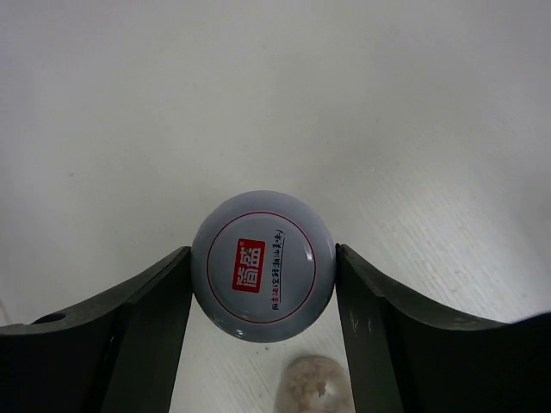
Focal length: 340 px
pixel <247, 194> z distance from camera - 5.6 inches
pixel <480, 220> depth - 10.2 inches
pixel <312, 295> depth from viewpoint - 5.1 inches
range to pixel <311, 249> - 5.2 inches
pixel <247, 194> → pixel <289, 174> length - 5.6 inches
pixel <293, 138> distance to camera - 11.2 inches
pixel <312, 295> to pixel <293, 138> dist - 7.1 inches
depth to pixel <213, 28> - 11.9 inches
